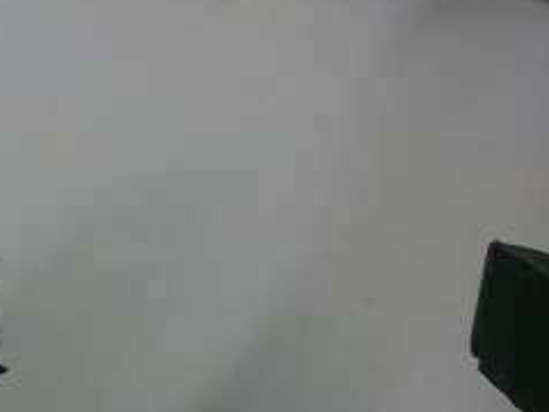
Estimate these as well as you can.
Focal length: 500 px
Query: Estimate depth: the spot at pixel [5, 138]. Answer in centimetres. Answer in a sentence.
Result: The camera depth at the spot at pixel [5, 138] is 23.0 cm.
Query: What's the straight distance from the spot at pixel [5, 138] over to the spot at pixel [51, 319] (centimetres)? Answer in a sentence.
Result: Measured point to point, the spot at pixel [5, 138] and the spot at pixel [51, 319] are 10.8 cm apart.
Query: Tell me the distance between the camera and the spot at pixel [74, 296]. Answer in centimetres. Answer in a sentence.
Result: The spot at pixel [74, 296] sits 17.9 cm from the camera.
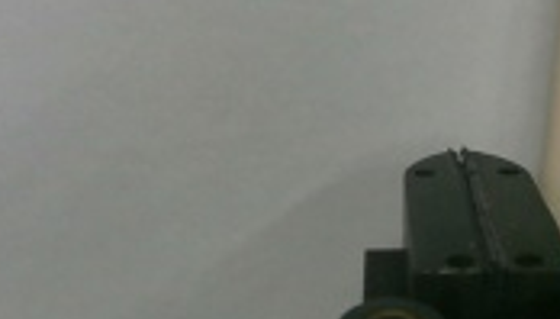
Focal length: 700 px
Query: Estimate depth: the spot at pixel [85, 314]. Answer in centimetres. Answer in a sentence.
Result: The camera depth at the spot at pixel [85, 314] is 12.2 cm.
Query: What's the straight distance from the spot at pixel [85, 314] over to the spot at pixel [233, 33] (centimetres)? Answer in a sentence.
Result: Measured point to point, the spot at pixel [85, 314] and the spot at pixel [233, 33] are 5.4 cm apart.
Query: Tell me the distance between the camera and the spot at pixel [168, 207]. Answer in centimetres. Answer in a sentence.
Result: The spot at pixel [168, 207] sits 12.4 cm from the camera.
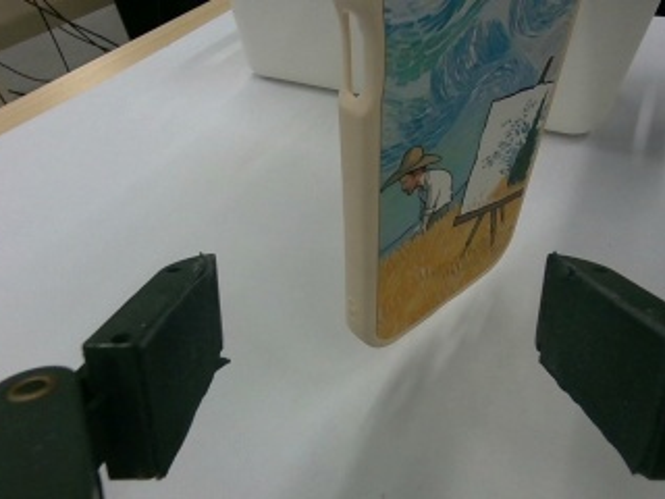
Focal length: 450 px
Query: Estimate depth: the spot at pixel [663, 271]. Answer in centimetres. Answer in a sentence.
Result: The camera depth at the spot at pixel [663, 271] is 21.0 cm.
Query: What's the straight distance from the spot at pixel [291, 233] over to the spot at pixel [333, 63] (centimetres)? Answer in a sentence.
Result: Measured point to point, the spot at pixel [291, 233] and the spot at pixel [333, 63] are 15.0 cm apart.
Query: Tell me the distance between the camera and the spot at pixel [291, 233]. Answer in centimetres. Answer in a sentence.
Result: The spot at pixel [291, 233] sits 24.9 cm from the camera.
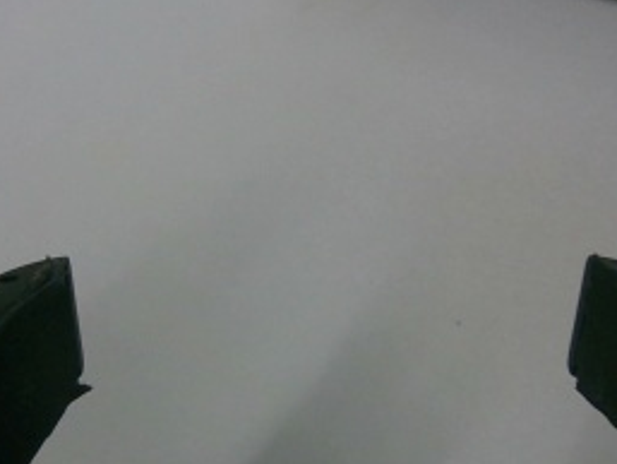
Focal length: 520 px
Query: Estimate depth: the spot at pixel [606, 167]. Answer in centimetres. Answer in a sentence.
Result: The camera depth at the spot at pixel [606, 167] is 23.1 cm.
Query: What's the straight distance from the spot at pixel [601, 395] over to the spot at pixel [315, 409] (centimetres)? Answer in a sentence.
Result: Measured point to point, the spot at pixel [601, 395] and the spot at pixel [315, 409] are 9.3 cm apart.
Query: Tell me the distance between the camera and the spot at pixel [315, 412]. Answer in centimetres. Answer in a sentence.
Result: The spot at pixel [315, 412] sits 16.4 cm from the camera.
